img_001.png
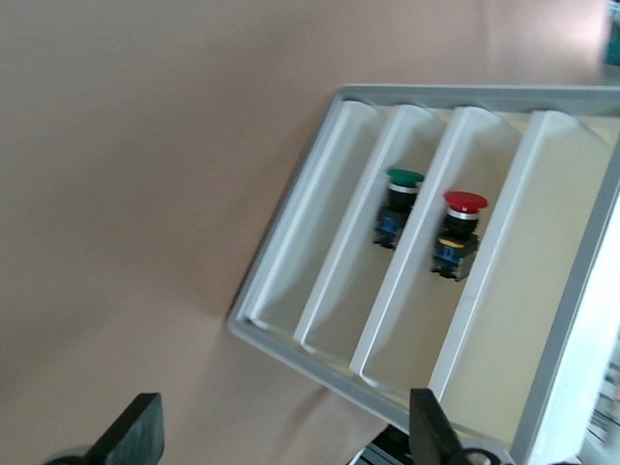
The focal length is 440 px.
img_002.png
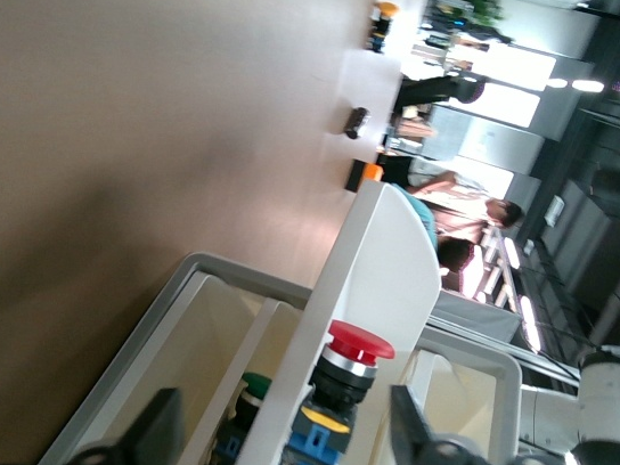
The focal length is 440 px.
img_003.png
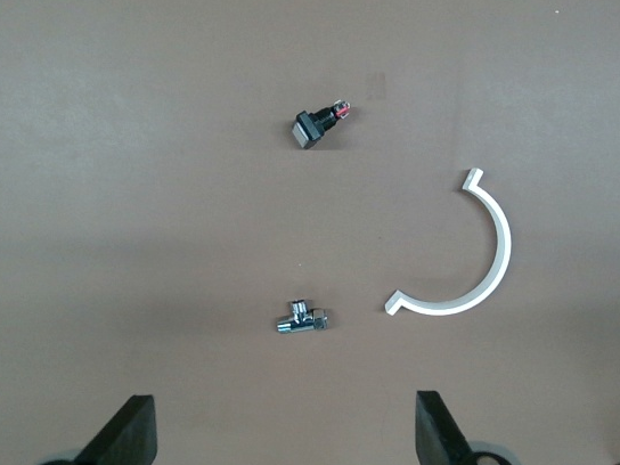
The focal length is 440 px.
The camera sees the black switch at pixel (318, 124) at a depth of 47.5 cm.
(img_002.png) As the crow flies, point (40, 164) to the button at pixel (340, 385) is 17.7 cm.
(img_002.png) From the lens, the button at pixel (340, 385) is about 20.7 cm away.
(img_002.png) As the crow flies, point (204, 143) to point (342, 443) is 24.6 cm.
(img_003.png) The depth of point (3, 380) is 56.9 cm.
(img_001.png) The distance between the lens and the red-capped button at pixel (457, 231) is 39.8 cm.
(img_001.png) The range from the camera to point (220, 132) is 39.0 cm.
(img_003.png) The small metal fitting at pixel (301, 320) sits 52.5 cm from the camera.
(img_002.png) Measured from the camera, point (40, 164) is 21.0 cm away.
